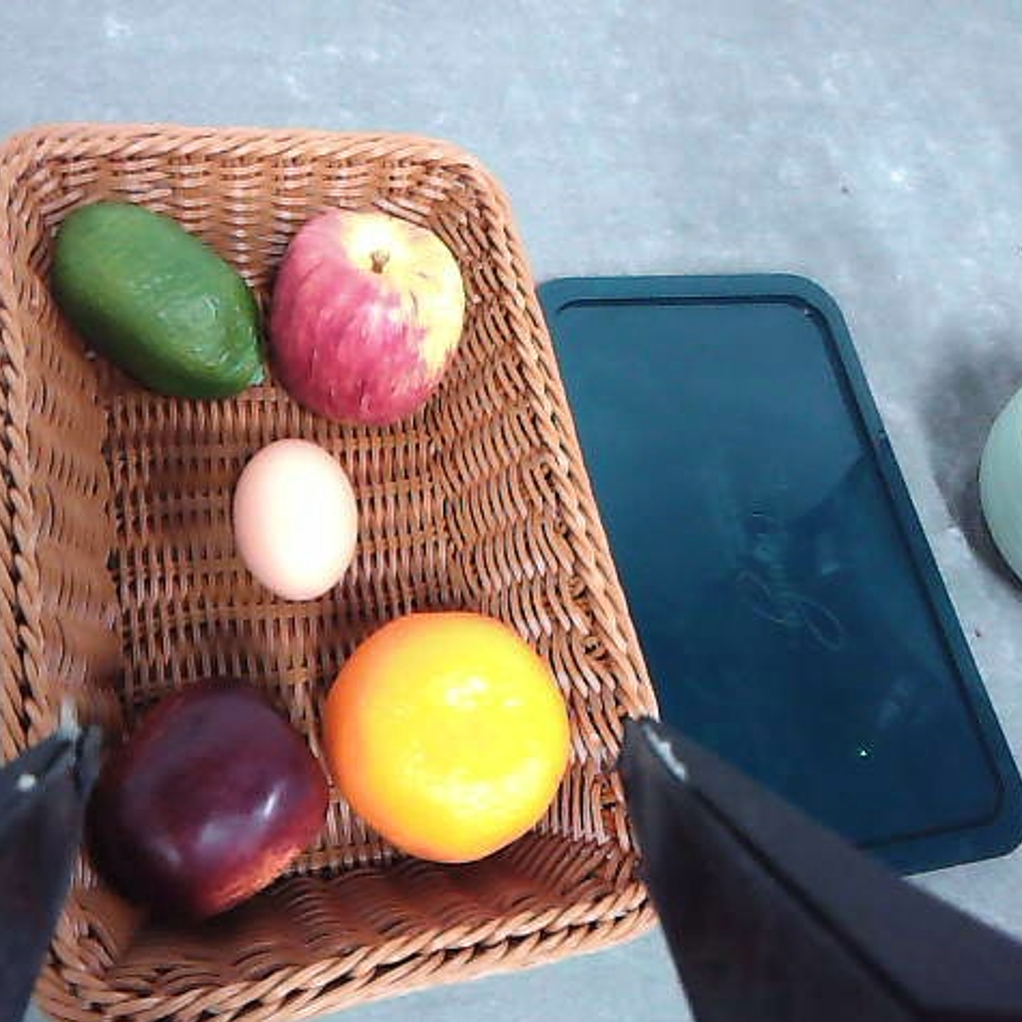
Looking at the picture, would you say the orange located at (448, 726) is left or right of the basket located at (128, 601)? Right.
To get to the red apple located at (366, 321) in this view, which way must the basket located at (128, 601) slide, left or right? Right.
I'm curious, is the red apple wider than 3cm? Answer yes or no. Yes.
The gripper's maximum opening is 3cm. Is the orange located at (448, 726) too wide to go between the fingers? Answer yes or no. Yes.
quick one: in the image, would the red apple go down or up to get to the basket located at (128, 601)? Down.
